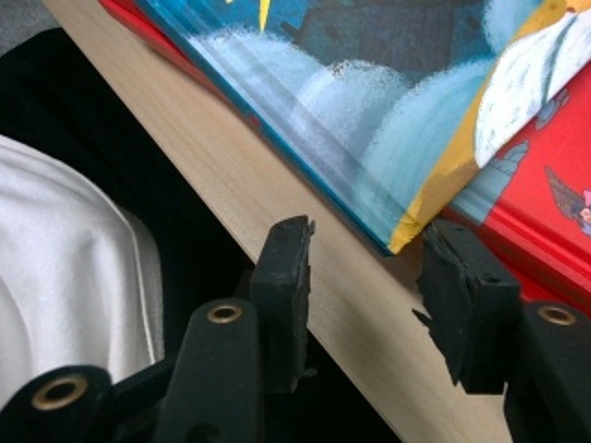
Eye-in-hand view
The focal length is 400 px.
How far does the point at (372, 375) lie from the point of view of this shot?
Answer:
Approx. 0.126 meters.
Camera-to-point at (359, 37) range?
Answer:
Approx. 0.124 meters.
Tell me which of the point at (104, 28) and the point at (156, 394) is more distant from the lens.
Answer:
The point at (104, 28).
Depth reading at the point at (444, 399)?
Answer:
Approx. 0.120 meters.
